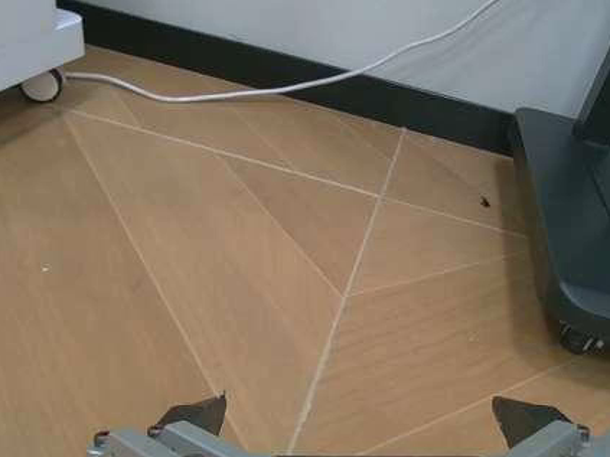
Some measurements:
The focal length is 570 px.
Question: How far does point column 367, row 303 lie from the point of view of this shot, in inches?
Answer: 19.4

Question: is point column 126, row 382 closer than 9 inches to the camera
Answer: nope

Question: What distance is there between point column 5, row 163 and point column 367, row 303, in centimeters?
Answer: 39.1

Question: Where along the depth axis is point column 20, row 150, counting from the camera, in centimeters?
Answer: 61.8

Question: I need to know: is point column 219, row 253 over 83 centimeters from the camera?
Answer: nope

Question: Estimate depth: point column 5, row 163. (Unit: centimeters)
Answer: 58.9

